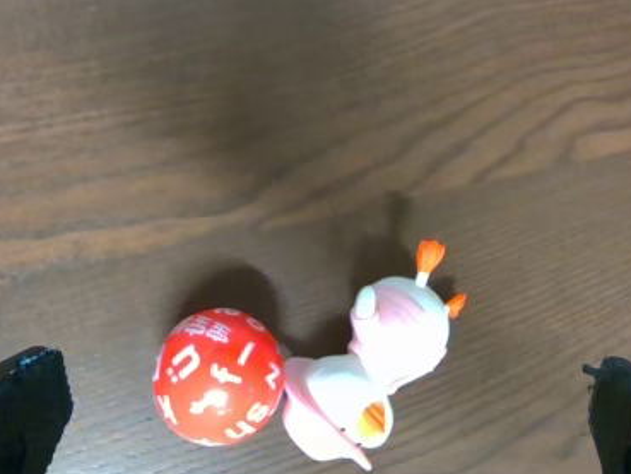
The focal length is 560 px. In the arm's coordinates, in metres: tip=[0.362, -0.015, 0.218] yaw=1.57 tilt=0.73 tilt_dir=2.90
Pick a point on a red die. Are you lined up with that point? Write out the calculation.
Red die: at (221, 377)
Going straight down, the gripper lands at: (246, 369)
Offset right in the picture ≈ -0.011 m
Offset up in the picture ≈ -0.003 m
Picture right, in the arm's axes = (cos(yaw), sin(yaw)) = (cos(1.57), sin(1.57)) = (0.001, 1.000)
Picture up, in the arm's axes = (-sin(yaw), cos(yaw)) = (-1.000, 0.001)
Move = offset right × picture right + offset up × picture up = -0.011 × (0.001, 1.000) + (-0.003) × (-1.000, 0.001) = (0.003, -0.011) m
Target = tip + move = (0.362, -0.015) + (0.003, -0.011) = (0.365, -0.026) m
Length of the move = √(0.003² + (-0.011)²) = 0.011 m
Lined up (within 0.02 m)? 0.011 < 0.02, so yes
